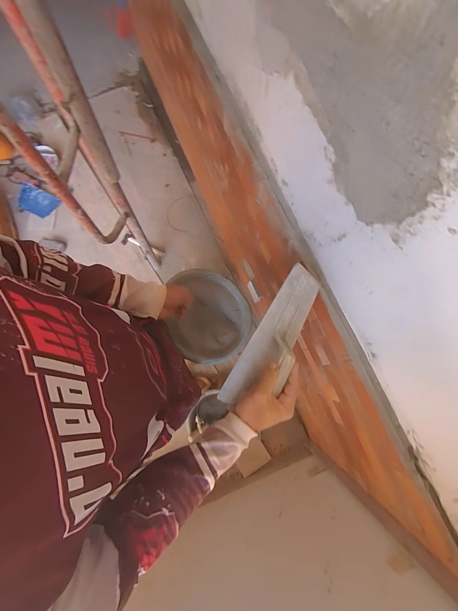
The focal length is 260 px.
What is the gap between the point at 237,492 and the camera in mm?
1151

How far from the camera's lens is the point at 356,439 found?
0.70 metres

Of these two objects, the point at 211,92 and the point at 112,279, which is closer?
the point at 112,279

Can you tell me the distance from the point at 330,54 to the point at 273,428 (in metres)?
1.37

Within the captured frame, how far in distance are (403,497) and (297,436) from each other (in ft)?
2.58

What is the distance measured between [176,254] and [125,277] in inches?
43.97

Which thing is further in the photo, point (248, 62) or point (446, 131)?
point (248, 62)

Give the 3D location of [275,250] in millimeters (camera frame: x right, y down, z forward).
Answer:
(132, -157, 757)

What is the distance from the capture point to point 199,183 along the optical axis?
5.232ft

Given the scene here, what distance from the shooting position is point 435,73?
0.24 metres

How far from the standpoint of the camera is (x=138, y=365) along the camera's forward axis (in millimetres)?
379

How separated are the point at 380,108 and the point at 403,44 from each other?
0.173 ft

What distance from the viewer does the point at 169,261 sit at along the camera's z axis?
1516 mm

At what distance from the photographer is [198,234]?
1531 millimetres

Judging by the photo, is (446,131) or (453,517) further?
(453,517)

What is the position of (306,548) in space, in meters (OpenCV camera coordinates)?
(0.210, 0.656, 0.715)

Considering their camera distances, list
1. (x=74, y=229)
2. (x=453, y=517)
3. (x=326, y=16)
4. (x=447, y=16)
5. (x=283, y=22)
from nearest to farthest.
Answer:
(x=447, y=16) < (x=326, y=16) < (x=283, y=22) < (x=453, y=517) < (x=74, y=229)

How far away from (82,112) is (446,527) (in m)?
1.05

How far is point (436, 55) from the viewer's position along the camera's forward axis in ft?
0.77

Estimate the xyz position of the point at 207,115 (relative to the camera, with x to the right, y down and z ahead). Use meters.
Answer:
(-0.075, -0.646, 0.902)

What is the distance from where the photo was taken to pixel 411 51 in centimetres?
24.9

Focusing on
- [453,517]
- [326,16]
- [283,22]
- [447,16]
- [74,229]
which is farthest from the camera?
[74,229]

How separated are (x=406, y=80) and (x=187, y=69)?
894 mm
